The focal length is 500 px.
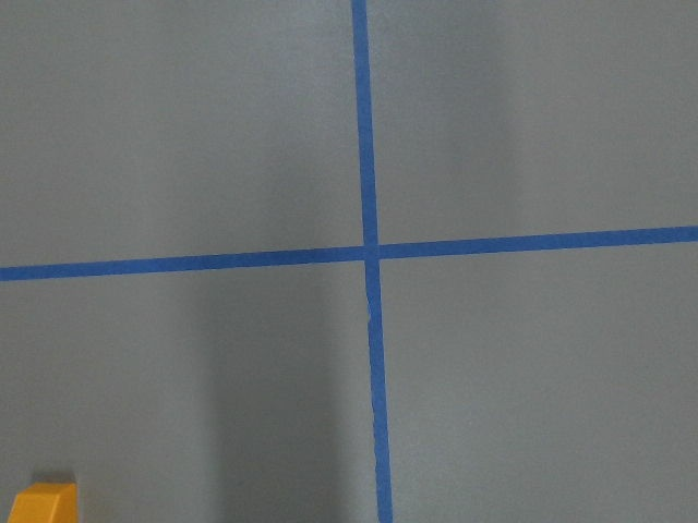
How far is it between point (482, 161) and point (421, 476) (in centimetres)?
21.5

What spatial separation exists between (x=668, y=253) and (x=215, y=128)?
0.32m

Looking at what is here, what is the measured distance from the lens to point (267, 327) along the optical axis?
1.142ft

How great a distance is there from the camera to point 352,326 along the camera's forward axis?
34.3cm

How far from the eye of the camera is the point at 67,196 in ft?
1.19

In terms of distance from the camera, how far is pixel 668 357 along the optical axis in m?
0.33

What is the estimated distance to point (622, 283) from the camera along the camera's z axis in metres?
0.33

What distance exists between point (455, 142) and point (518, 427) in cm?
19.5

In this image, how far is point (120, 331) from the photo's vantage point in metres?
0.36

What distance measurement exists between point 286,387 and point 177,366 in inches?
3.09

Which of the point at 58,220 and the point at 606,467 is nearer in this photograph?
the point at 606,467

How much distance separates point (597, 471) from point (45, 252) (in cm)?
40.8

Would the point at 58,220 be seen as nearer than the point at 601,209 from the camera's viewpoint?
No

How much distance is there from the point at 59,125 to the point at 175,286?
14.4 cm

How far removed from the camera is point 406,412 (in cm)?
33.9

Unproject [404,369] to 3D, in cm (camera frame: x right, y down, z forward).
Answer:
(3.6, 7.4, 34.0)

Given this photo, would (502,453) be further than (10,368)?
No

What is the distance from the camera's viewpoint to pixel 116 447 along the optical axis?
35.5cm

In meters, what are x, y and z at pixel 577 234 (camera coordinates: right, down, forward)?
(0.150, -0.017, 0.333)

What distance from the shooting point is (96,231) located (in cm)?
35.9

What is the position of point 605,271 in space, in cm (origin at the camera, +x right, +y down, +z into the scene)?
(16.8, 0.8, 33.1)
